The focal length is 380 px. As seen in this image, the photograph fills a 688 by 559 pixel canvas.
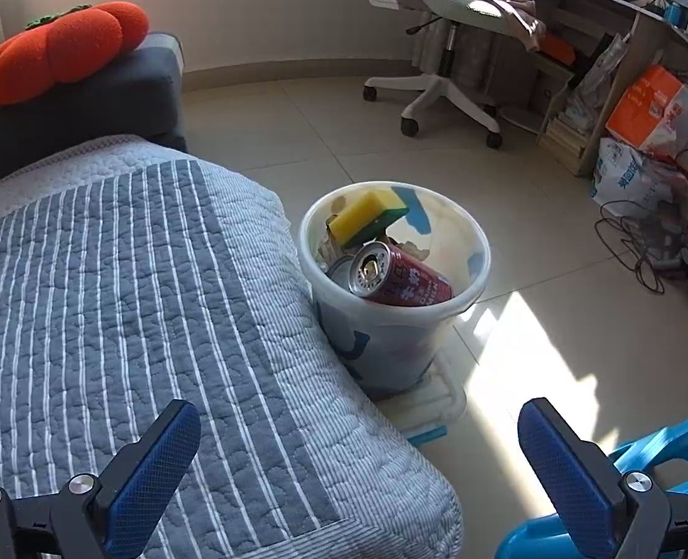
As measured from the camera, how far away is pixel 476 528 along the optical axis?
1.588 ft

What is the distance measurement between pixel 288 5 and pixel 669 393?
202.6 centimetres

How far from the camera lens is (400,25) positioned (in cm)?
164.0

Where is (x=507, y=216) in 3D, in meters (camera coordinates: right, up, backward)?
(0.483, 0.190, -1.053)

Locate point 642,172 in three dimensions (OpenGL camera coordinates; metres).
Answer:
(1.062, 0.395, -1.018)

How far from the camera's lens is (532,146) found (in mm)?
1461

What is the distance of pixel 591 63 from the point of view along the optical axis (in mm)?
1144

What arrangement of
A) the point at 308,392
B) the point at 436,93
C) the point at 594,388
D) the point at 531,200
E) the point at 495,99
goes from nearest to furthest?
the point at 308,392 < the point at 594,388 < the point at 531,200 < the point at 436,93 < the point at 495,99

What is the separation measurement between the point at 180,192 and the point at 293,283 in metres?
0.23

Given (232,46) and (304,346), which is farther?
(232,46)

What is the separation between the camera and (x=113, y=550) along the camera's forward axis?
0.175ft

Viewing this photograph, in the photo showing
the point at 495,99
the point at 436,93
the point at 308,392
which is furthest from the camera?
the point at 495,99

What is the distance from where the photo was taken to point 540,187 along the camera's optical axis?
1.22 meters

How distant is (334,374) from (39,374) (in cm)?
30.9

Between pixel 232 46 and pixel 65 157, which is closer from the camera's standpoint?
pixel 65 157

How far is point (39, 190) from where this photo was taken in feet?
1.56

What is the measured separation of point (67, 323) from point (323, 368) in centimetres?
28.6

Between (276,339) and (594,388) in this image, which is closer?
(276,339)

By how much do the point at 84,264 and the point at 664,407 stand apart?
3.813 ft

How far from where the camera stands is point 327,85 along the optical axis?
166.2cm

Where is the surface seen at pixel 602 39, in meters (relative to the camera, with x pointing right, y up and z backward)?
(1.052, 1.013, -1.074)

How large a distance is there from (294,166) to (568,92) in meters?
1.20

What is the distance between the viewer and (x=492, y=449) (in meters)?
0.58
